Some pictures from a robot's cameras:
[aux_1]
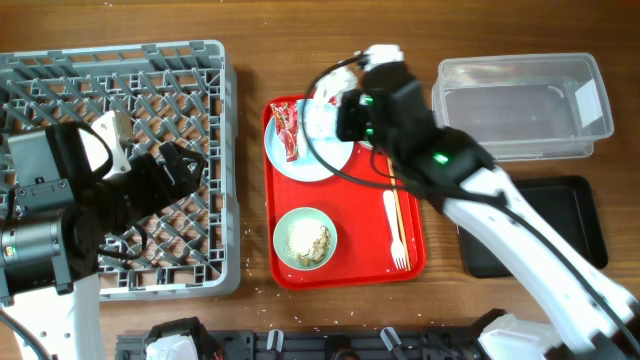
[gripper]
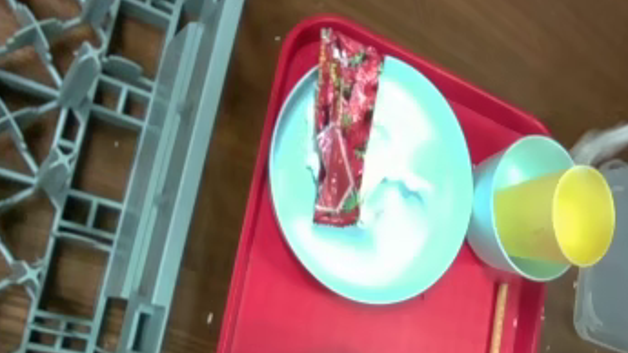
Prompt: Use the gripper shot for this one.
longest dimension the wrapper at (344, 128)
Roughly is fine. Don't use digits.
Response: One hundred thirty-three millimetres

